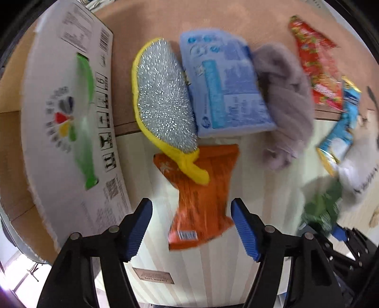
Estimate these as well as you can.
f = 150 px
(1) checking depth order, point (171, 278) or the orange snack packet @ (201, 196) nearer the camera?
Solution: The orange snack packet @ (201, 196) is nearer the lens.
(2) Which one is farther, camera-wise: point (269, 66) or the striped table @ (212, 272)?
Solution: the striped table @ (212, 272)
(3) How far is point (199, 131) from me, looking through this camera?
Solution: Point (199, 131) sits about 4.0 inches away.
